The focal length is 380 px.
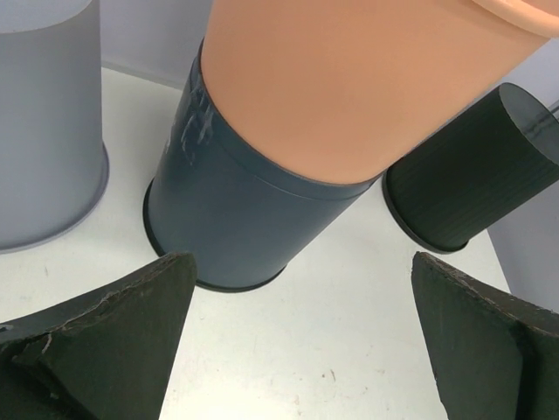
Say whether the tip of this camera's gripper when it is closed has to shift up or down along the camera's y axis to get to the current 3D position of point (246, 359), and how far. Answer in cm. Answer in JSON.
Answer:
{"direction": "down", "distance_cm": 16.9}

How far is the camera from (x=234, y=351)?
48.3 centimetres

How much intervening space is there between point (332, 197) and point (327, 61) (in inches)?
5.71

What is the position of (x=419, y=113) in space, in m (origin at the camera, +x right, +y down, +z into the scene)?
(0.095, -0.065, 0.252)

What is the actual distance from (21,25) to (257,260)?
30.6 cm

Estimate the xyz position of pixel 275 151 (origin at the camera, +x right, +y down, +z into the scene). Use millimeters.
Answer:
(-3, -45, 305)

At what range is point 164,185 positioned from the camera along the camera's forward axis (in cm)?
45.5

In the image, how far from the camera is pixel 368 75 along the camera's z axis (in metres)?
0.230

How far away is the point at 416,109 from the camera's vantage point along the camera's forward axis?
0.812ft

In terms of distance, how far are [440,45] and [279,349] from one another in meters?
0.424

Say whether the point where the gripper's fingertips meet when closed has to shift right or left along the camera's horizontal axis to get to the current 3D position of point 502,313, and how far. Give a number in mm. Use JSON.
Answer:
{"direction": "right", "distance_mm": 44}

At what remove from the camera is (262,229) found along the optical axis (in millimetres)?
396

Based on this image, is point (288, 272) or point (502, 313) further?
point (288, 272)

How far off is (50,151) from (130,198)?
0.179m

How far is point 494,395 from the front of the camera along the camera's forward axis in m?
0.080

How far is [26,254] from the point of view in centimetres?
44.5

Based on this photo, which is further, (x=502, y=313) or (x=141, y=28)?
(x=141, y=28)

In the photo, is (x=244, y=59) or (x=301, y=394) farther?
(x=301, y=394)

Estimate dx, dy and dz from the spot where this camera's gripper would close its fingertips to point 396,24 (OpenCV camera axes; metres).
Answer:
(0.056, -0.125, 0.053)

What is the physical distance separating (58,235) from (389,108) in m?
0.415

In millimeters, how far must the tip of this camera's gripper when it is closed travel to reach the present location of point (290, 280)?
431

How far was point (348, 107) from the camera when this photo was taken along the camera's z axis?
0.252 meters

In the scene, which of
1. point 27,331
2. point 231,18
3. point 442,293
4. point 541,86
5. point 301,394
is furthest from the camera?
point 541,86

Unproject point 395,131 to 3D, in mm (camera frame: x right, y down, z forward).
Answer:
(83, -56, 268)

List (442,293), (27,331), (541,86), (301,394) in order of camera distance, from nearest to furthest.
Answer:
1. (27,331)
2. (442,293)
3. (301,394)
4. (541,86)

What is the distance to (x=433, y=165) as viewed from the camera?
2.243 feet

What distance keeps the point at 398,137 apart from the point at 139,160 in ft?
1.366
